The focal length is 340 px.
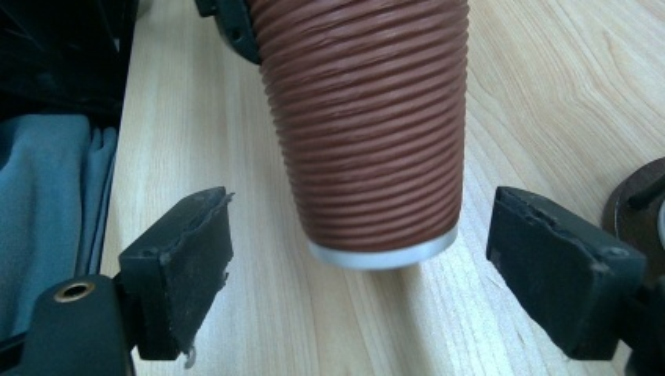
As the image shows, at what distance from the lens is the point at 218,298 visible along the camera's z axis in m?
0.18

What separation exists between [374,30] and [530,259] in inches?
2.69

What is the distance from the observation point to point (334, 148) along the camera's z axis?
0.338ft

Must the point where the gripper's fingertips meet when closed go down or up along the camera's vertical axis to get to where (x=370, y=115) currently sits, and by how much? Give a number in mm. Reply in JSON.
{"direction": "up", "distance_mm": 27}

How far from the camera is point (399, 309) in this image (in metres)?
0.17

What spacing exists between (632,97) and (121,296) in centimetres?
27.8

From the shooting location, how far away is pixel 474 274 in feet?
0.55

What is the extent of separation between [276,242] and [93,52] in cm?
27.6

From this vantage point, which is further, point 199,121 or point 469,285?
point 199,121

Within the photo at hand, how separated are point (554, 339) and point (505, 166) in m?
0.14

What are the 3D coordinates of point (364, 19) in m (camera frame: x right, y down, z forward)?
(0.009, -0.044, 0.088)

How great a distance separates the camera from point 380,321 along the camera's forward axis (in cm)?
16.3

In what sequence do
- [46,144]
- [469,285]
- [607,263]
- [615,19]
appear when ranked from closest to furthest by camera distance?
[607,263], [469,285], [46,144], [615,19]

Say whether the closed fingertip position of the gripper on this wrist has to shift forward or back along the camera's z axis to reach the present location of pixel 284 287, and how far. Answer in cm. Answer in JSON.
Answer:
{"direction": "forward", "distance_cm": 6.4}

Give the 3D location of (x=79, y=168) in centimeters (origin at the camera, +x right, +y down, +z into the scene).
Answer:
(-16.0, -1.2, 21.4)

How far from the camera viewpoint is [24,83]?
251 millimetres

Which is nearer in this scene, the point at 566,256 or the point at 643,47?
the point at 566,256

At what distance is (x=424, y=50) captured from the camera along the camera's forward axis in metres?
0.09

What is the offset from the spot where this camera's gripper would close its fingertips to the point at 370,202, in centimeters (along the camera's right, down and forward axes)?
(0.3, -0.2, -0.6)

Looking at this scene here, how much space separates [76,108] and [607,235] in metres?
0.35

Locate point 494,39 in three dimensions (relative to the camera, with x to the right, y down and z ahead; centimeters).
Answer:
(11.8, -10.7, 24.5)

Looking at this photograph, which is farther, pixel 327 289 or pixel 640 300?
pixel 327 289

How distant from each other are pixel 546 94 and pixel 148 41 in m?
0.31

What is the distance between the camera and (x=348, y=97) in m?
0.10

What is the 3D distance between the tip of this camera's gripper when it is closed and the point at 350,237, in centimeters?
1.0

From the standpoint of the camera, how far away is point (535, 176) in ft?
0.62

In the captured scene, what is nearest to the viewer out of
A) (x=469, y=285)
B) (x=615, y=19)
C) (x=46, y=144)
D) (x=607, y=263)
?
(x=607, y=263)
